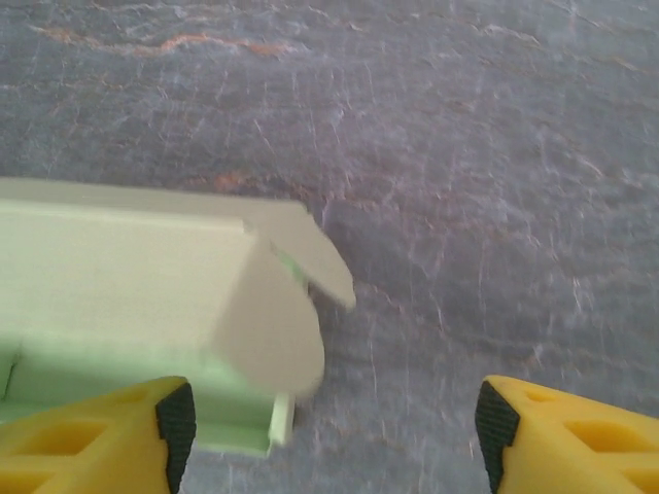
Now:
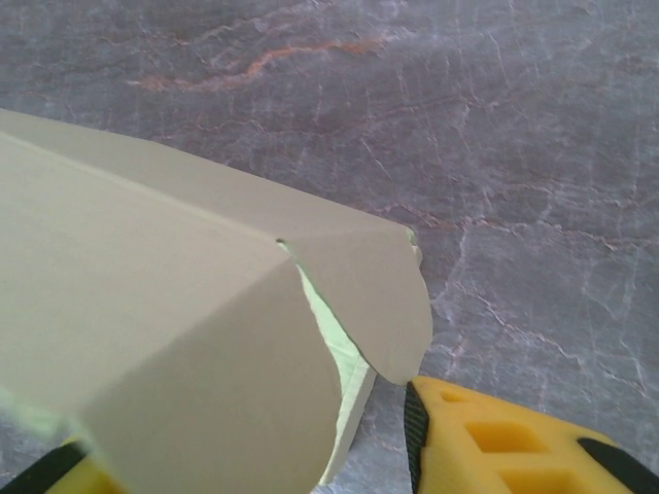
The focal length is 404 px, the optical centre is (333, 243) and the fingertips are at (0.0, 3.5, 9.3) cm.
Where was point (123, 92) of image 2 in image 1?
[23, 34]
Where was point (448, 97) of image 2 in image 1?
[329, 101]
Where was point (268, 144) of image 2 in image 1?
[169, 109]
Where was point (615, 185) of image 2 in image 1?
[437, 183]
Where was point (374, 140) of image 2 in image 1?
[265, 122]
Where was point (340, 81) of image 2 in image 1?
[244, 72]
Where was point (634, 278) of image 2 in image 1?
[443, 249]
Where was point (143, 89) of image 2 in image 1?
[48, 37]
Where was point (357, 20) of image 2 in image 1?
[266, 29]
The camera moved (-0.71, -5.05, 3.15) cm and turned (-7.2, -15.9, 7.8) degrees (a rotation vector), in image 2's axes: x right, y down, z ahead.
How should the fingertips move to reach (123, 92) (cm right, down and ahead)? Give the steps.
Match in image 1: (23, 34)
Lens distortion: small
Corrected for the turn = (23, 34) rotated by (7.2, 15.9, -7.8) degrees = (136, 40)
Disparity in y = 40 - 92 = -52 px
Pixels from centre = 40 - 243 = -203 px
Depth = (focal length * move down - pixels from centre * move ahead) / disparity = (404 * (-5.05) - (-203) * 3.15) / (-52) = (-2040.2 - (-639.45)) / (-52) = -1400.75 / (-52) = 26.9 cm
Right of the camera: about -14.2 cm
Down from the camera: about -10.2 cm
Offset = (right, down, depth) - fingertips = (-14.2, -10.2, 26.9) - (0.0, 3.5, 9.3) = (-14.2, -13.7, 17.6) cm
Is that point where the fingertips would close? no
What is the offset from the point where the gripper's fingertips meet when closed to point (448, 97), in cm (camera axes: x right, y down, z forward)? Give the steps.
Match in image 1: (329, 101)
Lens distortion: small
Corrected for the turn = (329, 101) rotated by (7.2, 15.9, -7.8) degrees = (421, 29)
Disparity in y = 29 - 97 = -68 px
Pixels from centre = 29 - 243 = -214 px
Depth = (focal length * move down - pixels from centre * move ahead) / disparity = (404 * (-5.05) - (-214) * 3.15) / (-68) = (-2040.2 - (-674.1)) / (-68) = -1366.1 / (-68) = 20.1 cm
Right of the camera = (x - centre x) * depth / focal length = (448 - 333) * 20.1 / 404 = 5.7 cm
Down from the camera = (y - centre y) * depth / focal length = (97 - 243) * 20.1 / 404 = -7.3 cm
Offset = (right, down, depth) - fingertips = (5.7, -7.3, 20.1) - (0.0, 3.5, 9.3) = (5.7, -10.8, 10.8) cm
Is that point where the fingertips would close? no
